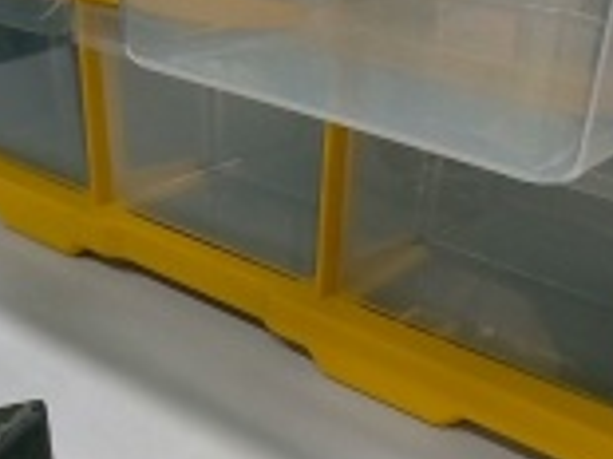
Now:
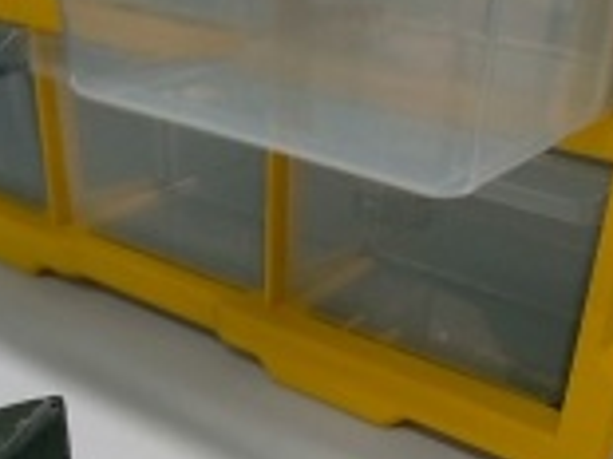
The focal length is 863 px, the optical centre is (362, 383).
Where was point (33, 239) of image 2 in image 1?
[73, 218]
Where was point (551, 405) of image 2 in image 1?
out of view
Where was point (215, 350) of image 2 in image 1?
[261, 339]
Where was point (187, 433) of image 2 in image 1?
[233, 427]
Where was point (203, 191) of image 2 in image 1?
[253, 173]
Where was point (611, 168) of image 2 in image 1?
out of view
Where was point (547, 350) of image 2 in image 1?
out of view
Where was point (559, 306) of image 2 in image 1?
out of view
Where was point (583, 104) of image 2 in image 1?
out of view
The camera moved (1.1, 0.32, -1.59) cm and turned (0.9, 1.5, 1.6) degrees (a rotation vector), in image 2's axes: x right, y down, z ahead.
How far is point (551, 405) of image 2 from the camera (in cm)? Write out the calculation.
Same point in image 1: out of view, so can't triangulate
Depth ≈ 27.2 cm
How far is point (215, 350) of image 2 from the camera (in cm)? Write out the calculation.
Same point in image 1: (261, 339)
Lens distortion: small
Without the rotation = (261, 339) rotated by (-0.9, -1.5, -1.6) degrees = (237, 356)
Disparity in x = 237 - 215 = 22 px
Pixels from centre = 237 - 362 = -125 px
Depth = (focal length · move right - pixels from centre · move ahead) / disparity = (863 · 1.1 - (-125) · (-1.59)) / 22 = (949.3 - 198.75) / 22 = 750.55 / 22 = 34.1 cm
